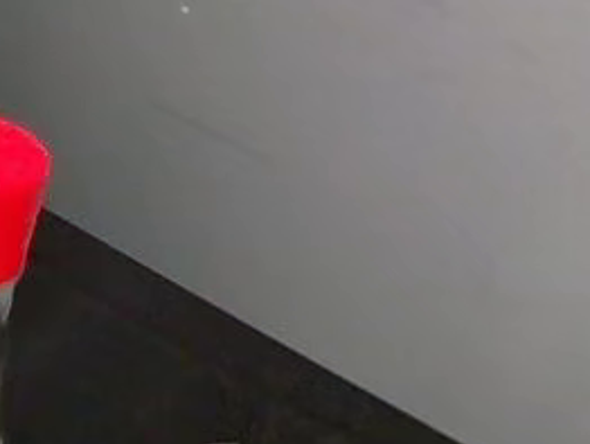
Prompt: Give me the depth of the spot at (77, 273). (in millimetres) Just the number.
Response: 443

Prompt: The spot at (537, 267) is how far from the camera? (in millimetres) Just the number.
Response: 696

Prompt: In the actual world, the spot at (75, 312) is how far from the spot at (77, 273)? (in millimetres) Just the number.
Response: 31

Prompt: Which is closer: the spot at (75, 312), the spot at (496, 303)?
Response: spot at (75, 312)

